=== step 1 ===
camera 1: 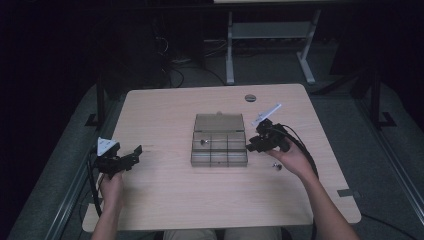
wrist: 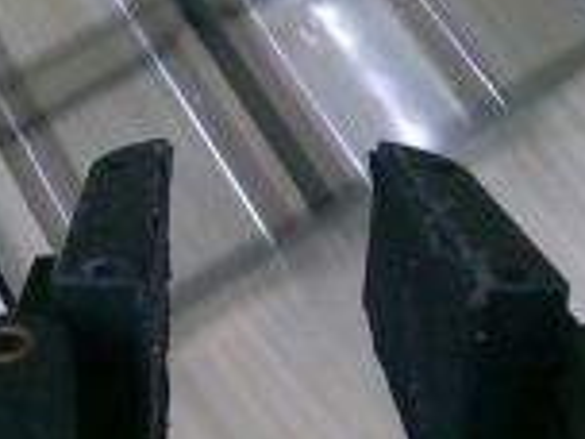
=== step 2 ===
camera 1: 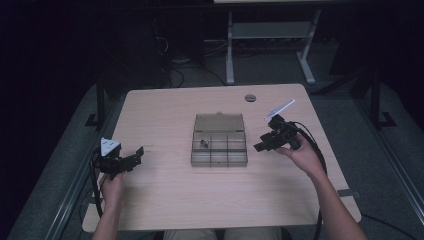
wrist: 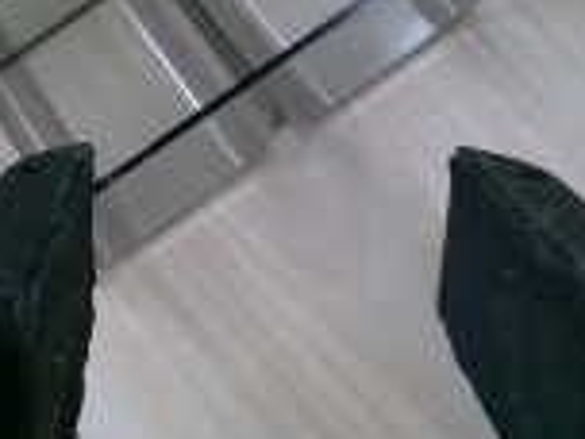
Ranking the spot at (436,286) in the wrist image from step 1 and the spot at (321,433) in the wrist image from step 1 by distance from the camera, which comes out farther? The spot at (321,433) in the wrist image from step 1.
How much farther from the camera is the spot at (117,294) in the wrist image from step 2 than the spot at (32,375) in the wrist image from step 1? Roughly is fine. 13 centimetres.
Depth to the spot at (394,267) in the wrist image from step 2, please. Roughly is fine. 19 centimetres.
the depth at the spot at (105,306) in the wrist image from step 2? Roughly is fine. 19 centimetres.
